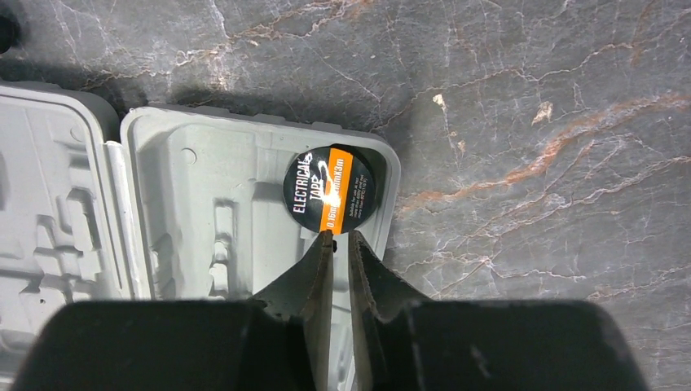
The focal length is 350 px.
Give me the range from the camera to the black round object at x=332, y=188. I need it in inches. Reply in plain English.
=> In this image, the depth of the black round object at x=332, y=188 is roughly 6.1 inches.
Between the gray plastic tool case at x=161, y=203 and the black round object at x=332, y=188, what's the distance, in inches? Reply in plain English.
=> The straight-line distance between the gray plastic tool case at x=161, y=203 and the black round object at x=332, y=188 is 3.6 inches.
